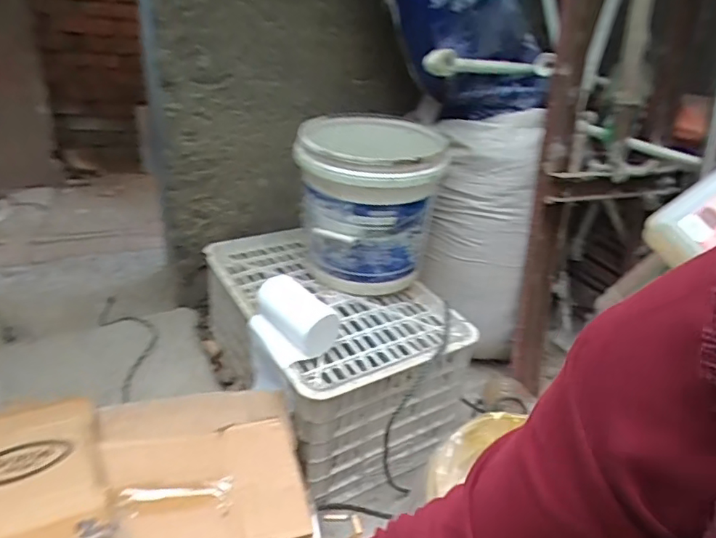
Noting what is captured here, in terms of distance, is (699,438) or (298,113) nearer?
(699,438)

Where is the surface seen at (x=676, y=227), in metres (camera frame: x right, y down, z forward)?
(0.427, -0.055, 0.696)

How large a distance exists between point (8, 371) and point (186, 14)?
748 millimetres

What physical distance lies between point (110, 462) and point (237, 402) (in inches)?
7.50

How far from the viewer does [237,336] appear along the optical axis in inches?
39.93

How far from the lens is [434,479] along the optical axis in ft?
2.075

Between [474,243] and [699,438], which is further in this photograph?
[474,243]

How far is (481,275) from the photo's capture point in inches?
42.24

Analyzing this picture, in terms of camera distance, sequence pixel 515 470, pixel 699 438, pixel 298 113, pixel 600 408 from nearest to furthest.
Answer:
pixel 699 438
pixel 600 408
pixel 515 470
pixel 298 113

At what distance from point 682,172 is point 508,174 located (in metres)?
0.463

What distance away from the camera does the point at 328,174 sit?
84.0 cm

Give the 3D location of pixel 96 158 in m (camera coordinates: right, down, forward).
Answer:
(-1.181, -0.501, 2.350)

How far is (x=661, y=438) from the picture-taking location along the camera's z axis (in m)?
0.171

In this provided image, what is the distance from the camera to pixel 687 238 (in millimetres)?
694

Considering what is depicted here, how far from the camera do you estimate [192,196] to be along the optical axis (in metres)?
1.114

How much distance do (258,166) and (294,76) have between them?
20.2 cm

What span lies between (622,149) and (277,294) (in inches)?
31.01

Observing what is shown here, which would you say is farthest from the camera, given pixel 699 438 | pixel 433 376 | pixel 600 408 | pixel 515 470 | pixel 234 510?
pixel 433 376

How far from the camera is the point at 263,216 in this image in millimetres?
1191

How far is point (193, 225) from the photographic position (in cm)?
114.6

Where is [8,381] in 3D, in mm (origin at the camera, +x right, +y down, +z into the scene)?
(-640, 206, 951)

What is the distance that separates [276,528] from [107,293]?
0.963 m

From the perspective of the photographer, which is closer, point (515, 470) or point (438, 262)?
point (515, 470)
